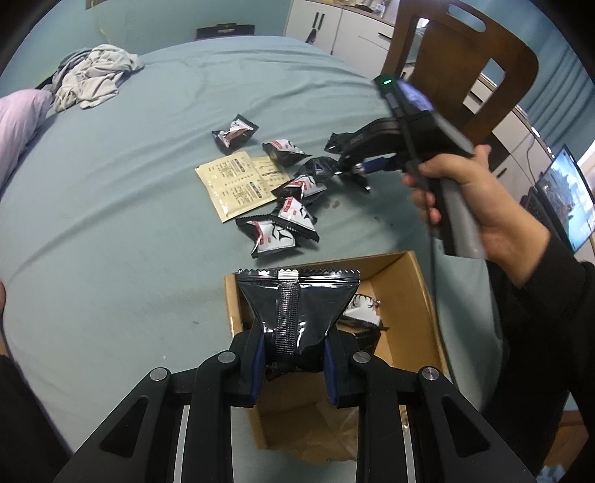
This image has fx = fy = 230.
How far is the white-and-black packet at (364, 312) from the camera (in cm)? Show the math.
Actual span ≈ 3.5 cm
Edge pixels: (362, 329), (367, 295)
Span in pixels = √((367 − 362)² + (329 − 295)²) = 34 px
Distance from the camera = focal length × actual span / span in pixels = 230 × 3.5 / 34 = 23.7 cm
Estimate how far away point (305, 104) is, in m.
0.404
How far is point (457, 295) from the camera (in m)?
0.283
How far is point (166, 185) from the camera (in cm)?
25.8
